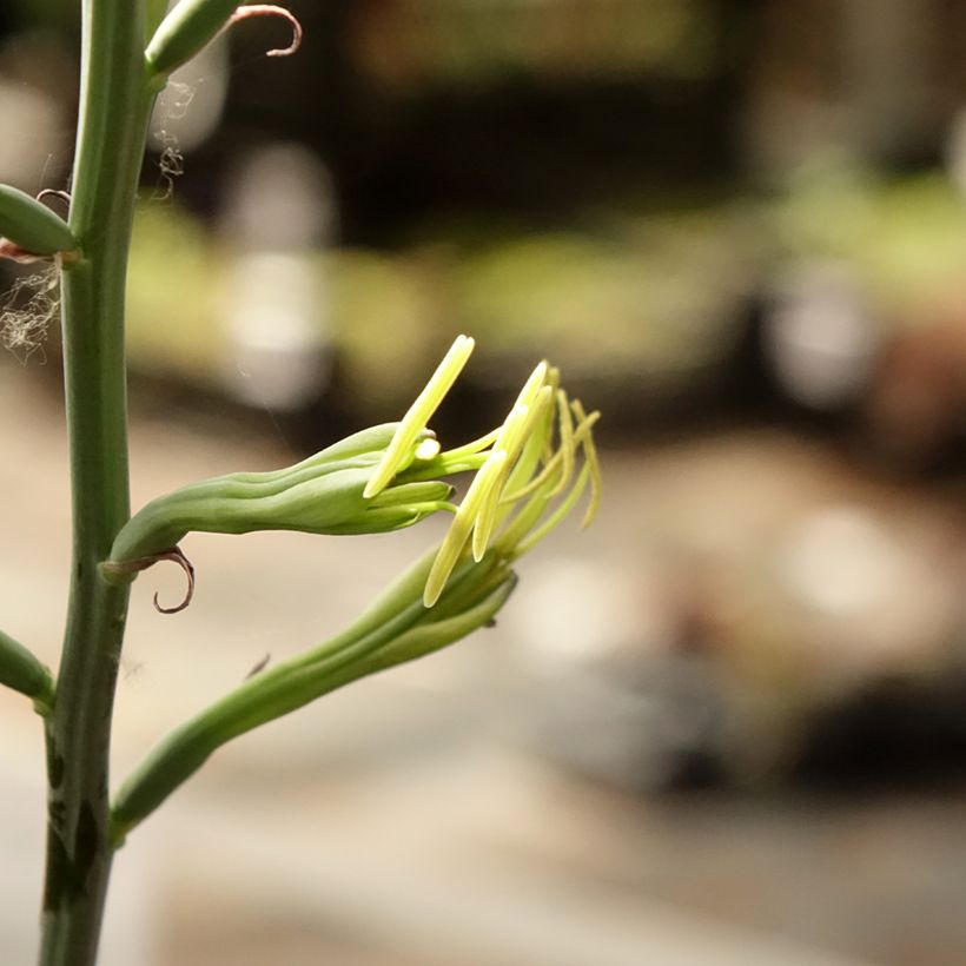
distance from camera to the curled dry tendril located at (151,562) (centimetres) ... 13.4
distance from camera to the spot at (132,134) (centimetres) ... 13.3
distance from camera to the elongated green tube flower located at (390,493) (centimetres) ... 13.5
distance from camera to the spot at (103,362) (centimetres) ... 13.4
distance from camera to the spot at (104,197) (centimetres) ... 13.3
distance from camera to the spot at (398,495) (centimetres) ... 13.6
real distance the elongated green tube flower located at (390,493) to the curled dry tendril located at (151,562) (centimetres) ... 1.5
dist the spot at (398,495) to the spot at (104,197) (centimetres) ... 2.5
